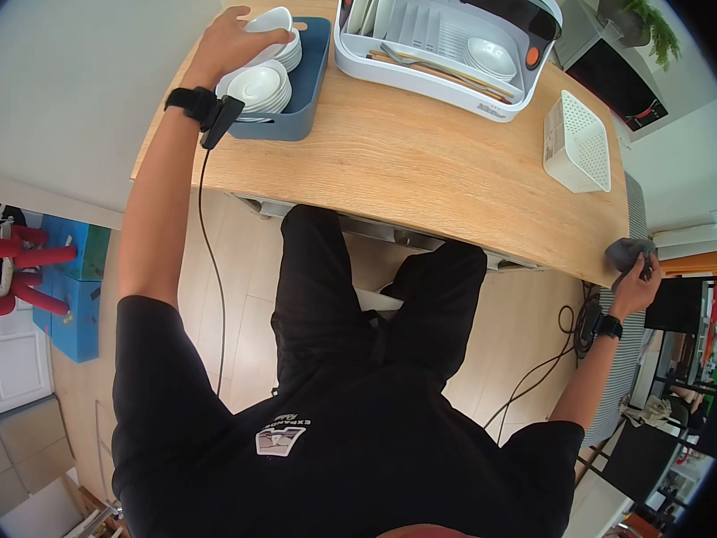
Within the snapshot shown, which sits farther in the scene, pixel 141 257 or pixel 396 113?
pixel 396 113

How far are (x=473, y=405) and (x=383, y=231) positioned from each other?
894 millimetres

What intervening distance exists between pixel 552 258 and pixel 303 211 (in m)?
0.575

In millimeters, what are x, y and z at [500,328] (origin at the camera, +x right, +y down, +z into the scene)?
(667, 272, 1143)

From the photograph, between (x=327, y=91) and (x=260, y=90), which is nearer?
(x=260, y=90)

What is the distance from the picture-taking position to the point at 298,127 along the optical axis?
0.412 meters

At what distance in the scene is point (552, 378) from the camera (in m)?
1.178

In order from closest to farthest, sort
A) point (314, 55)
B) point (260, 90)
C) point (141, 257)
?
point (141, 257)
point (260, 90)
point (314, 55)

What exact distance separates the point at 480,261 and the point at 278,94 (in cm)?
65.8

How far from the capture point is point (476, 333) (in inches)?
44.53

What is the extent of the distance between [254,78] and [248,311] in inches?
37.79

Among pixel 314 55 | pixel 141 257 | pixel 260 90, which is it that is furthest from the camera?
pixel 314 55

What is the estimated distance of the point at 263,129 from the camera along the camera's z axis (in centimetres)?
40.1

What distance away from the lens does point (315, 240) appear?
2.173 feet

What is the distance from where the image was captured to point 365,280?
4.067ft

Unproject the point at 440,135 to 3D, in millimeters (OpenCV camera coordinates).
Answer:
(150, -237, 436)

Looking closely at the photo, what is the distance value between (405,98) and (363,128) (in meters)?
0.112

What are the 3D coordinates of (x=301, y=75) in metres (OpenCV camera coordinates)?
(-0.093, -0.344, 0.395)

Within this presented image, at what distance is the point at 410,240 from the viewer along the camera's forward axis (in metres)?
1.052

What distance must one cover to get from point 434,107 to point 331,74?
0.203 metres

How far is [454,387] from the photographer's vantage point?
1.101 metres

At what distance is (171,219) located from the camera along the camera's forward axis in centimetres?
22.1
